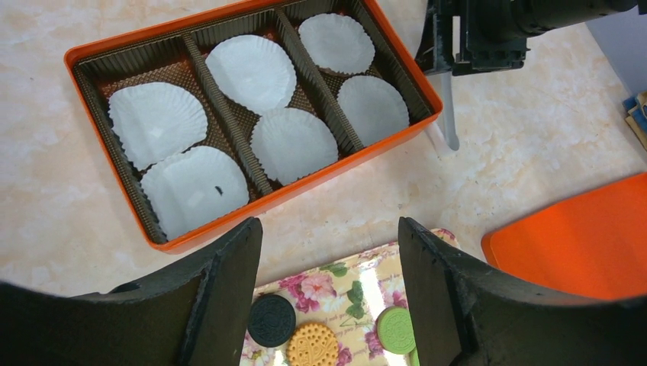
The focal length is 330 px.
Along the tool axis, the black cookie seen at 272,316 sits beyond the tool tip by 0.02m.
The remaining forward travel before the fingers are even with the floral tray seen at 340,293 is 0.05m.
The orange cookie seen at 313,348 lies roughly 0.21m from the fingertips.
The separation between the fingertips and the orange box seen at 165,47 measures 0.30m.
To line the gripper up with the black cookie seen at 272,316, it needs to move 0.05m left.
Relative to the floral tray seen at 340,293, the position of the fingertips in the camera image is higher.
